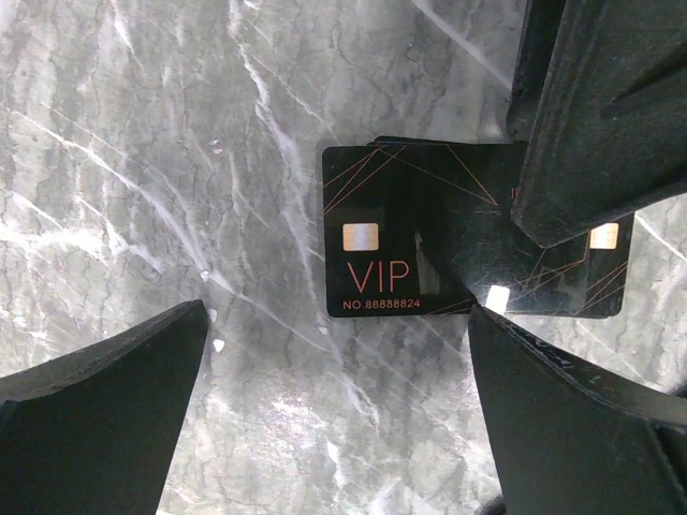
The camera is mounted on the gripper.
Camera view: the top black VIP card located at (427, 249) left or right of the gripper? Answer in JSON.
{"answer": "right"}
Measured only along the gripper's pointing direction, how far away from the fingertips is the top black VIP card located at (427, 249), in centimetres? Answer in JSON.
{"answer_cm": 1.7}
